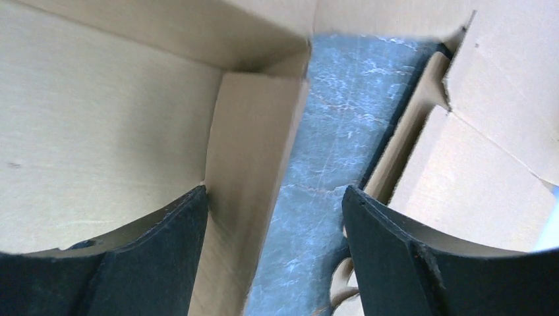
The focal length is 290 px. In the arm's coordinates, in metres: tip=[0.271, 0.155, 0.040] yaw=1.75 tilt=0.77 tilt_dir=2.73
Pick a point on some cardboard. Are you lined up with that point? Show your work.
Cardboard: pixel (115, 65)
Going straight down, the gripper lands at: (249, 173)
Gap right in the picture: about -0.066 m
Gap up in the picture: about 0.063 m
Picture right, in the arm's axes = (cos(yaw), sin(yaw)) = (cos(1.75), sin(1.75)) = (-0.178, 0.984)
Picture up, in the arm's axes = (-sin(yaw), cos(yaw)) = (-0.984, -0.178)
Move = gap right * picture right + gap up * picture up = -0.066 * (-0.178, 0.984) + 0.063 * (-0.984, -0.178) = (-0.050, -0.076) m
Goal = tip + move = (0.271, 0.155) + (-0.050, -0.076) = (0.221, 0.079) m
Distance to move = sqrt((-0.050)^2 + (-0.076)^2) = 0.091 m
Lined up (within 0.02 m)? 0.091 >= 0.02, so no
